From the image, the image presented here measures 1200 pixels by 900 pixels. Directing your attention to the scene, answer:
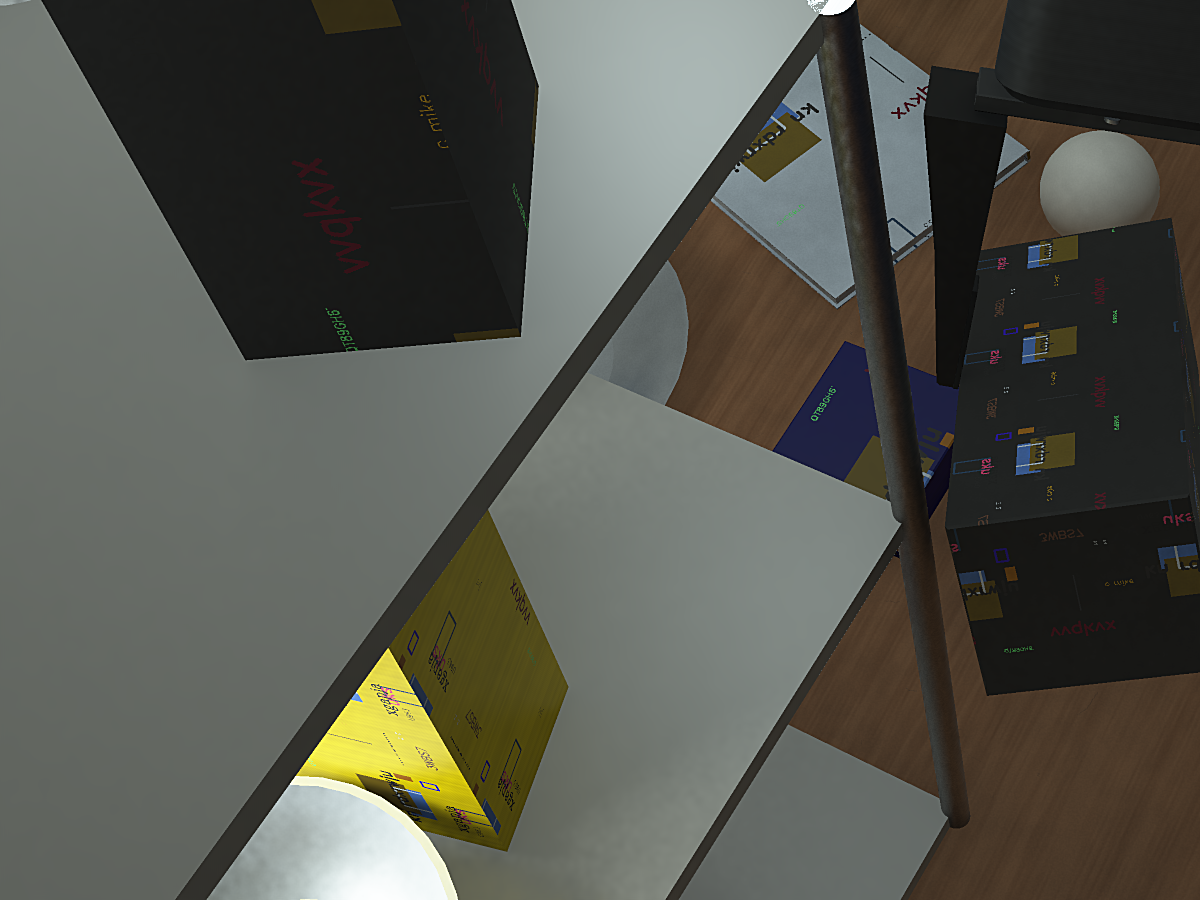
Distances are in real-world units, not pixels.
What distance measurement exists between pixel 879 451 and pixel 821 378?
50mm

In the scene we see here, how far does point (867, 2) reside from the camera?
3.944ft

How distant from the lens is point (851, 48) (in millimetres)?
543

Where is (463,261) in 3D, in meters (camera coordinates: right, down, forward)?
(-0.029, -0.040, 0.474)

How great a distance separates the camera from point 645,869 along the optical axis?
68.1 centimetres

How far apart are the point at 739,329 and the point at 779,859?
28.7 centimetres

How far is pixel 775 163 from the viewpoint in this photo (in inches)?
44.90

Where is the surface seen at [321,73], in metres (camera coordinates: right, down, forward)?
(-0.054, -0.073, 0.426)

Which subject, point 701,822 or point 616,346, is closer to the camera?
point 701,822

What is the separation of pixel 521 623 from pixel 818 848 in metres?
0.31

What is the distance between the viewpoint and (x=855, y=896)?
3.004ft

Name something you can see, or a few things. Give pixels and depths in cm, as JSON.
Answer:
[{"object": "box", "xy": [1079, 463], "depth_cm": 70.1}]

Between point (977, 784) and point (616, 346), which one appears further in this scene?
point (616, 346)

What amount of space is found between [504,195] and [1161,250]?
0.39 m

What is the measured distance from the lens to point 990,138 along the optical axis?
27.66 inches

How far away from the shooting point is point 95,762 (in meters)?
0.46

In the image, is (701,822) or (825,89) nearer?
(825,89)

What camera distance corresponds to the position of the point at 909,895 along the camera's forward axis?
921 millimetres
